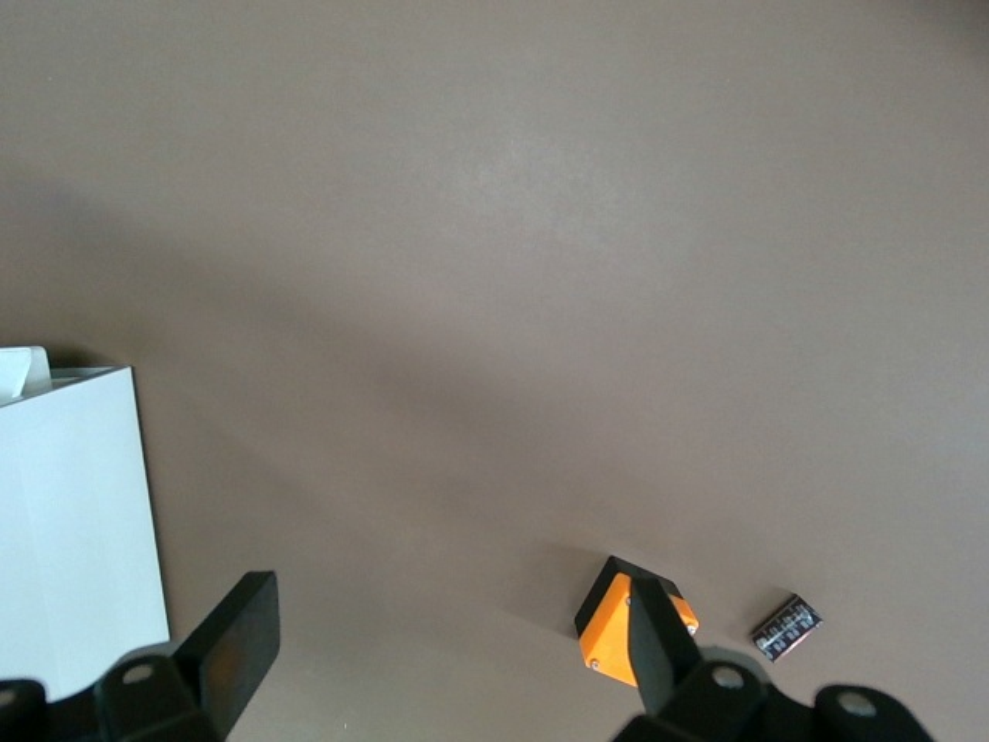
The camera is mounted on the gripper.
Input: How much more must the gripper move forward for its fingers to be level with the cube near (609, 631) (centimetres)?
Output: 31.6 centimetres
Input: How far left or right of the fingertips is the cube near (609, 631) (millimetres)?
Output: right 108 millimetres
